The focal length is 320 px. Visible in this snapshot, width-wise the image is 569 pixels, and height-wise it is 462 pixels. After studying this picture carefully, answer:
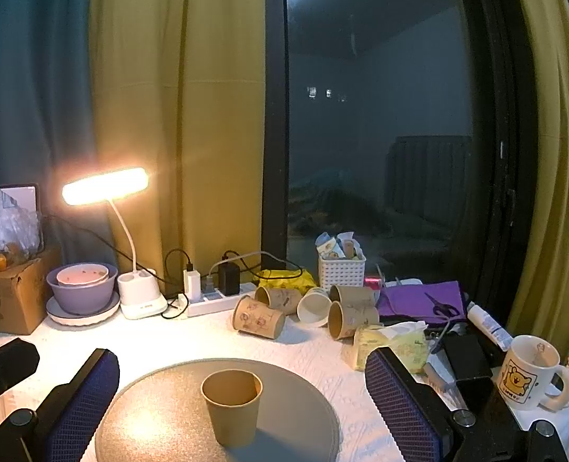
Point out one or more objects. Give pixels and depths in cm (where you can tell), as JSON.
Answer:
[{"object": "tissue pack", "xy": [394, 345]}, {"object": "mug", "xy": [527, 380]}, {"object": "cardboard box", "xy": [0, 293], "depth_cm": 42.8}, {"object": "phone", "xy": [465, 358], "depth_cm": 45.9}, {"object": "lit desk lamp", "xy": [106, 187], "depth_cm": 49.0}]

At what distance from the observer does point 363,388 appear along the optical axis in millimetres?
439

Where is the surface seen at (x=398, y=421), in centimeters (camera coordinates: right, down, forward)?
(3.7, 5.6, 8.1)

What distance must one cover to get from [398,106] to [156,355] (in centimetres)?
91.4

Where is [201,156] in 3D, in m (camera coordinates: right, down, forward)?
(-0.169, -0.157, 0.648)

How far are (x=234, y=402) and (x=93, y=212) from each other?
1.715 ft

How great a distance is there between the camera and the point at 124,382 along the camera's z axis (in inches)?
16.24

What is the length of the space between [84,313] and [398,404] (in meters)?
0.669

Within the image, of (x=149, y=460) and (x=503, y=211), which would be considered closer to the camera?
(x=149, y=460)

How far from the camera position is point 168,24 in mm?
554

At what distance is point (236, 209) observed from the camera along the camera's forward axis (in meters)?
0.705

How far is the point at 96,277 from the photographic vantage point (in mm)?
634

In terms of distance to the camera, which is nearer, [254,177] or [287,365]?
[287,365]

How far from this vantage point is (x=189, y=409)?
14.79 inches

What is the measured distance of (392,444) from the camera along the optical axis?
1.065 ft

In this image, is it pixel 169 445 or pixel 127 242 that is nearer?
pixel 169 445

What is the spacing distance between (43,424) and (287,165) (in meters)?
0.759

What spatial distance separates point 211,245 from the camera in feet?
2.336
